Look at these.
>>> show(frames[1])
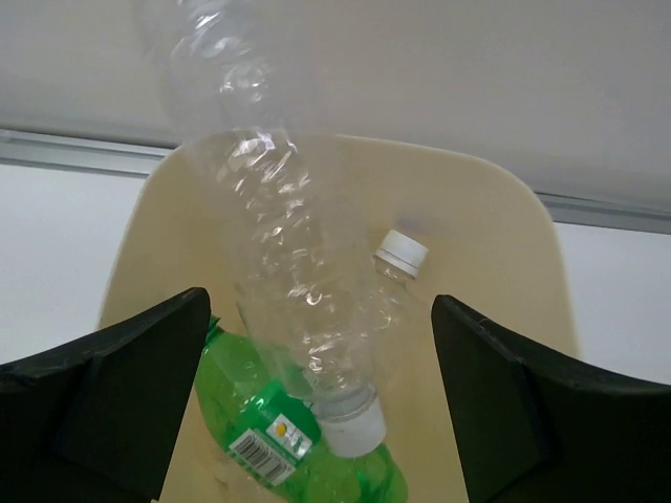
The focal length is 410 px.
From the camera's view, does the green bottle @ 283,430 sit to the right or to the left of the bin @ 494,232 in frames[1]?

left

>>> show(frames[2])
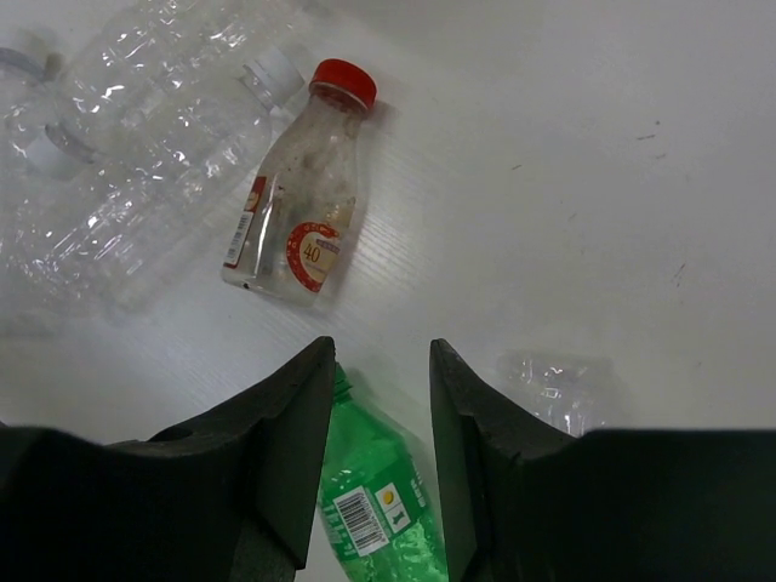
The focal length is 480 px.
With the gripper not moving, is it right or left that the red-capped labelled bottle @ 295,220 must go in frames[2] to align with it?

right

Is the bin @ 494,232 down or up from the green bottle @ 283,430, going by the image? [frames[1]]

up

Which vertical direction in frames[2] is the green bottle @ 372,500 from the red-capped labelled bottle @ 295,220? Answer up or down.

down

